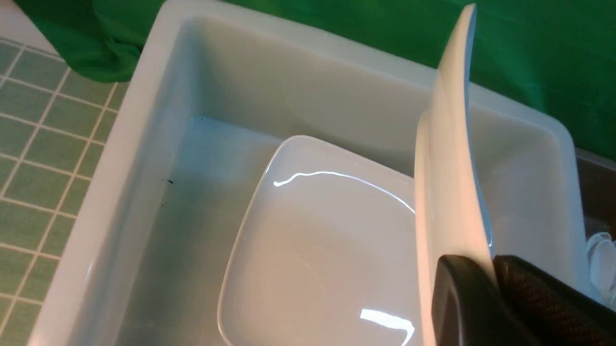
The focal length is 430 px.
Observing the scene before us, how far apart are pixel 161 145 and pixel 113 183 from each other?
0.083 meters

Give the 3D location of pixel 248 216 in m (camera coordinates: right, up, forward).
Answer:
(-0.060, -0.038, 0.423)

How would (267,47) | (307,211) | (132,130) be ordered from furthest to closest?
(307,211) > (267,47) > (132,130)

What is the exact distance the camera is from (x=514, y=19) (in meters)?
0.352

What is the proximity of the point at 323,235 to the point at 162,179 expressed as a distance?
6.44 inches

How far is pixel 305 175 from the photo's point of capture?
0.449 meters

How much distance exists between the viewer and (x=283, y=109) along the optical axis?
1.430 feet

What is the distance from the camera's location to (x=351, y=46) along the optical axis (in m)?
0.368

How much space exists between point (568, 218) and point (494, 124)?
0.348 ft

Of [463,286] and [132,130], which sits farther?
[132,130]

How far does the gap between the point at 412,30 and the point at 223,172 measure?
22.7 cm

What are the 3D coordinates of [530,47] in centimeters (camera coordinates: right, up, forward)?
(18.9, 11.3, 37.5)

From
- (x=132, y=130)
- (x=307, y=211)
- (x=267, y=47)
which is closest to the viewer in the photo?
(x=132, y=130)

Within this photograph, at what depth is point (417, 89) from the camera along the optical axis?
0.383 m

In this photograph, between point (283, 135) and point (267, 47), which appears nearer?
point (267, 47)

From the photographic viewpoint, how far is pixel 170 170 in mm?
431

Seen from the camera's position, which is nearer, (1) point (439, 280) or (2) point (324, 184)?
(1) point (439, 280)

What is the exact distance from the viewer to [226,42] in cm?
36.9

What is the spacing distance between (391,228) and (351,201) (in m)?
0.052

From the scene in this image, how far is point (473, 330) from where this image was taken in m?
0.085

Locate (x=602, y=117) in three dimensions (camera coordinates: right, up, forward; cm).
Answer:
(29.7, 6.1, 44.3)

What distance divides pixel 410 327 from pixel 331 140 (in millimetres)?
208

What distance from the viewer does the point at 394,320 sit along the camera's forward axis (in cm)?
42.9
